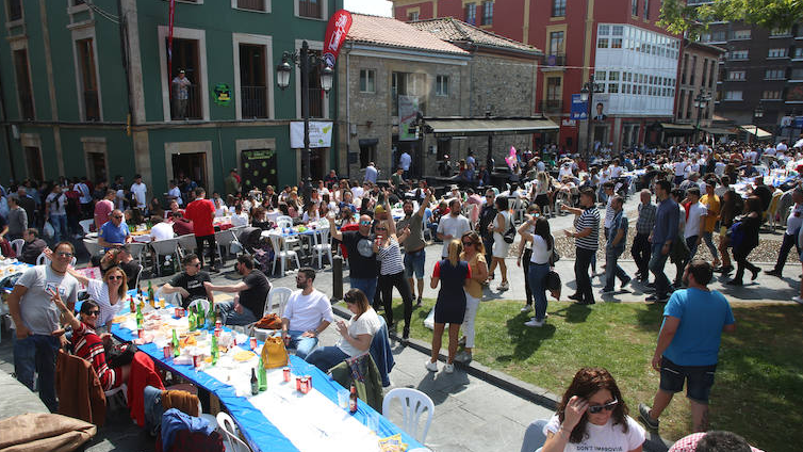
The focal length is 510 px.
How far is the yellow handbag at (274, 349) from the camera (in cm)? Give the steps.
Opposite edges: (274, 333), (274, 369)
True span ≈ 34.7 cm
Span in pixels = 369 − 333 = 36 px
Depth = focal length × true span / span in pixels = 510 × 34.7 / 36 = 491.6 cm
